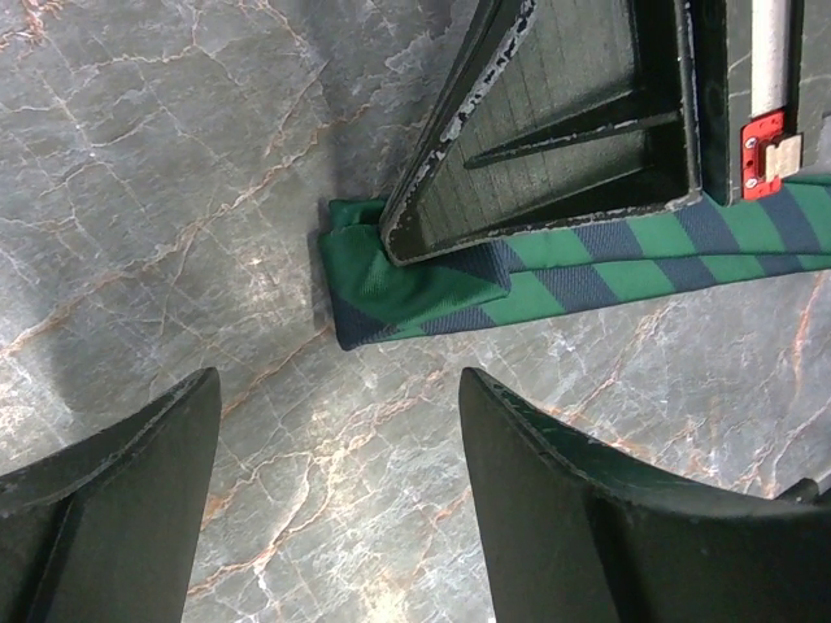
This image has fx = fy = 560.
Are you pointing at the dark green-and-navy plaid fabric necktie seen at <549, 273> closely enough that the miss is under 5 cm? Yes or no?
No
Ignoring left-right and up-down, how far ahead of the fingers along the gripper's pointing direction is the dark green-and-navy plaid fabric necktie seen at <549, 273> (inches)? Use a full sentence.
Measured along the approach axis, the fingertips are short of the dark green-and-navy plaid fabric necktie seen at <549, 273> by 2.4 in.
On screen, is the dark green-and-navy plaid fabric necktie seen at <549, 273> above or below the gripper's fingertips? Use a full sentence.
In the picture, the dark green-and-navy plaid fabric necktie seen at <549, 273> is above the gripper's fingertips.
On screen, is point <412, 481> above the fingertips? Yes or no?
No.
